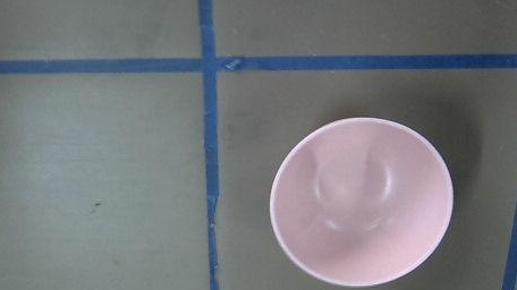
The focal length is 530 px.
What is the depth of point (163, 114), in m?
0.387
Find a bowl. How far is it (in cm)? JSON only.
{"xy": [361, 197], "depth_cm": 39.6}
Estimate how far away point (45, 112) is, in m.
0.390
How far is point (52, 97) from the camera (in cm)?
38.6
